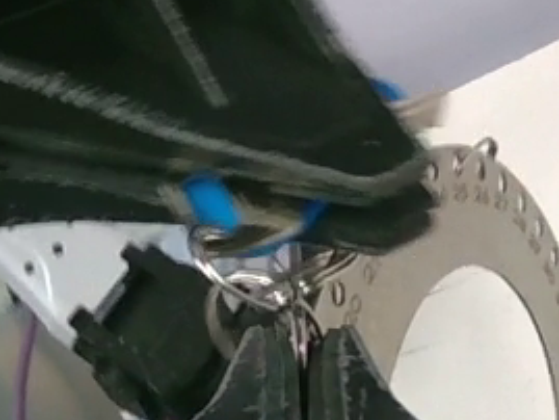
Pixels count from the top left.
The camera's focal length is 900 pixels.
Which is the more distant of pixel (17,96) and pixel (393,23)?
Pixel (393,23).

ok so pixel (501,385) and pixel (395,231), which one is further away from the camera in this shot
Pixel (501,385).

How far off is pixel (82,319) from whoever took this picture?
52.4 centimeters.

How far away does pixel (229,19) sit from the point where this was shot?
17.3 centimeters.

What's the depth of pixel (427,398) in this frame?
53.4 centimeters.

